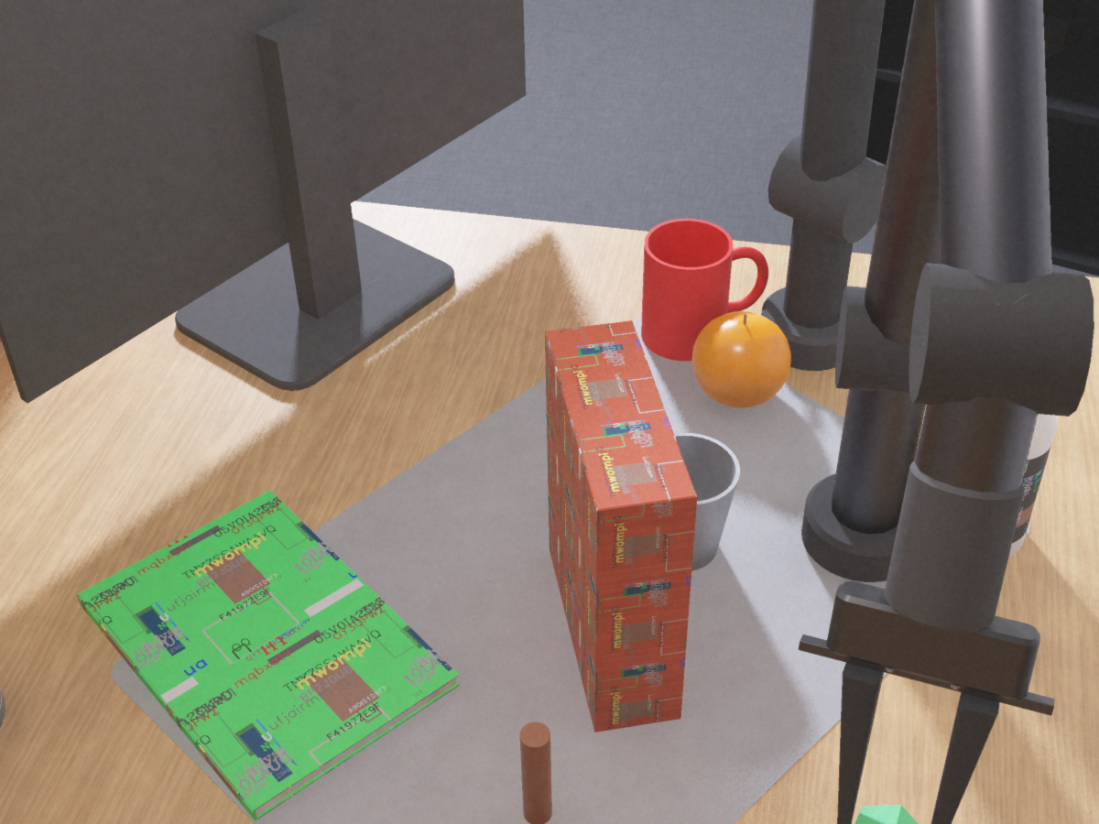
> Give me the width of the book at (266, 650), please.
Looks like 0.167 metres.
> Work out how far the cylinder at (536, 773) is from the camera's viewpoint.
The depth is 0.885 metres.
